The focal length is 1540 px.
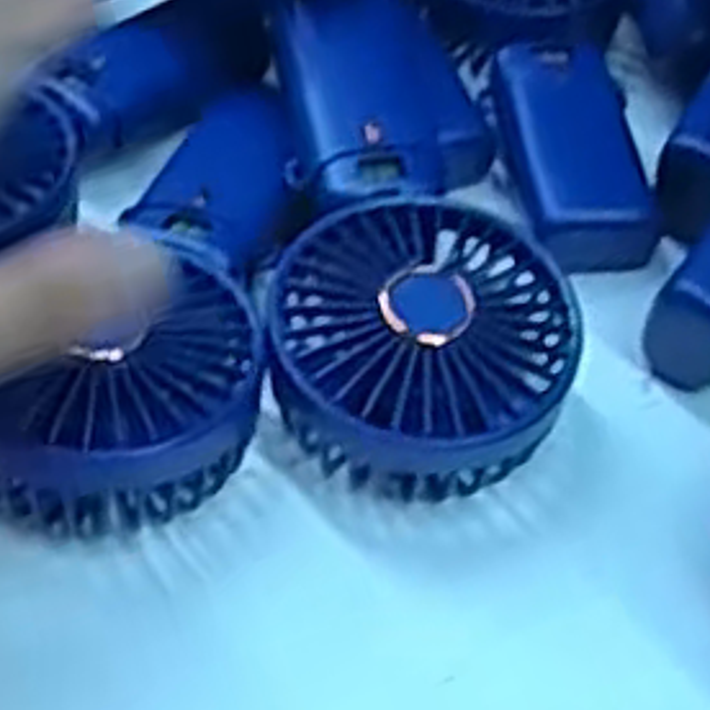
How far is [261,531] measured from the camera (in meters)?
0.426

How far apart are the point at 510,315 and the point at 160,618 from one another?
0.127 meters

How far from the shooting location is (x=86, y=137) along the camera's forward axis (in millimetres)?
504

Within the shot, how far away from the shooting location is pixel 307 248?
0.439m

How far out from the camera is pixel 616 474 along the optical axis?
44.8cm

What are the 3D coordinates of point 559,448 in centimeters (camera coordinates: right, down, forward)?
(6.0, 2.7, 45.0)

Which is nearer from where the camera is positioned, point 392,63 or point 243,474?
point 243,474

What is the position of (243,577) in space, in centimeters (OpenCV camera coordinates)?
(-3.0, 6.0, 41.6)

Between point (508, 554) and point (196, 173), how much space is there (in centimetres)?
15.6

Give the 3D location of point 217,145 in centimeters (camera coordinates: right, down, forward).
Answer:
(-4.5, -6.8, 49.7)

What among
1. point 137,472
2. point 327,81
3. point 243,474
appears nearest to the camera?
point 137,472

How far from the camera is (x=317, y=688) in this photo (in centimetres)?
39.5

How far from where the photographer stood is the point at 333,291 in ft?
1.434

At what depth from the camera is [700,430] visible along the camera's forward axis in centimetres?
47.1

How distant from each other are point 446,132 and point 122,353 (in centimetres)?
16.0

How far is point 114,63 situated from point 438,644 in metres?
0.237

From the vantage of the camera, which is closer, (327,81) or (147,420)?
(147,420)

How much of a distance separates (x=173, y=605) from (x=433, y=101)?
0.196 m

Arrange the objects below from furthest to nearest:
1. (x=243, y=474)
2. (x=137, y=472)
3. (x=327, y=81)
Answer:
1. (x=327, y=81)
2. (x=243, y=474)
3. (x=137, y=472)

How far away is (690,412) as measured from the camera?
1.557ft

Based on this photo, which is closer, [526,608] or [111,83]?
[526,608]

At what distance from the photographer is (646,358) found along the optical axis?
0.481 meters

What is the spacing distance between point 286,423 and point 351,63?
124mm
